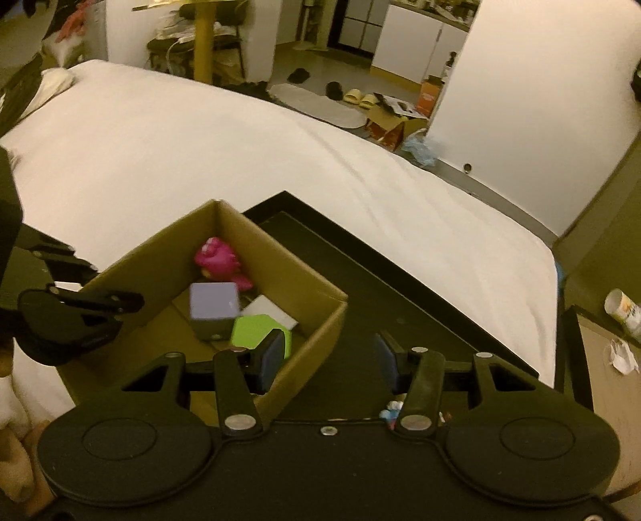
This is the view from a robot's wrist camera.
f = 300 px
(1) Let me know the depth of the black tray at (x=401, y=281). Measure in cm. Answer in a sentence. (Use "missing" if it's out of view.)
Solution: The camera is separated from the black tray at (x=401, y=281) by 36.2 cm.
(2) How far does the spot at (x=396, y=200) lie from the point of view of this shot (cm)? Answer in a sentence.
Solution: Along the camera's viewing axis, the spot at (x=396, y=200) is 48.3 cm out.
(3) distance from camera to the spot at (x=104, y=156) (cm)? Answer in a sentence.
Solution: From the look of it, the spot at (x=104, y=156) is 42.4 cm from the camera.
